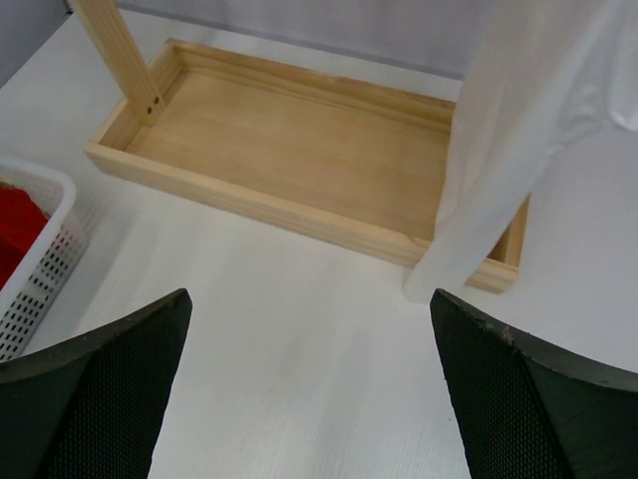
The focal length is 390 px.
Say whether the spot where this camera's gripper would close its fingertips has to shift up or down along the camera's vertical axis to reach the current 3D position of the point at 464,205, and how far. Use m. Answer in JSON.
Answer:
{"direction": "up", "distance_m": 0.050}

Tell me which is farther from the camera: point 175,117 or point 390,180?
point 175,117

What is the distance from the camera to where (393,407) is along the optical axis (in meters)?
0.414

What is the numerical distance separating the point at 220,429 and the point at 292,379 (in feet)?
0.296

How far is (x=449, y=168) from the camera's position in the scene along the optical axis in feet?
1.677

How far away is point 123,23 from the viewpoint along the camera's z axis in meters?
0.477

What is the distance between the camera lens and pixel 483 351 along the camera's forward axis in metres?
0.103

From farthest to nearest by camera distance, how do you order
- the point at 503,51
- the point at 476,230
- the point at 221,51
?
the point at 221,51 → the point at 503,51 → the point at 476,230

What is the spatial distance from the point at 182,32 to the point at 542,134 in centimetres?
68.5

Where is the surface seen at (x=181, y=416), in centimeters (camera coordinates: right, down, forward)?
(-14.7, 18.7, 41.7)

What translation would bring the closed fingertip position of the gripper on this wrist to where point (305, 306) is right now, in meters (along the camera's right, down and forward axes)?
(-0.012, 0.056, 0.317)

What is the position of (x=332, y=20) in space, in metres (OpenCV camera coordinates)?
(0.022, -0.370, 0.646)

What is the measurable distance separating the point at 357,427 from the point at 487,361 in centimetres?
34.5

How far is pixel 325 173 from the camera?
545 millimetres

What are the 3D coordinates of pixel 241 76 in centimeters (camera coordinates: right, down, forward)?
(-12.2, -26.2, 61.2)

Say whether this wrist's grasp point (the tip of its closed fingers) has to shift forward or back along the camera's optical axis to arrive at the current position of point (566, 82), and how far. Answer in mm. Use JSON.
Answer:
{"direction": "forward", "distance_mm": 49}

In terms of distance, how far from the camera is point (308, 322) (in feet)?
1.499

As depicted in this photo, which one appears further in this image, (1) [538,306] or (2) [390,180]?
(2) [390,180]

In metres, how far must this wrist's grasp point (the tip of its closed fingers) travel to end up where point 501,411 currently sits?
0.076

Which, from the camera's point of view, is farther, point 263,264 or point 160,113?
point 160,113

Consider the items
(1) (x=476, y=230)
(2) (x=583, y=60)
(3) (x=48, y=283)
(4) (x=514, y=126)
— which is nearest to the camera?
(2) (x=583, y=60)

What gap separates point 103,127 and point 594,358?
2.228 ft

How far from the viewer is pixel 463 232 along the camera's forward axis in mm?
316

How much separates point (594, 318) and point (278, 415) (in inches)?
14.82

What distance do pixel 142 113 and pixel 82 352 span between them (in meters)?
0.568

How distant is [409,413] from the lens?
0.411 metres

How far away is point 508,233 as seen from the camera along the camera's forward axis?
44.7 centimetres
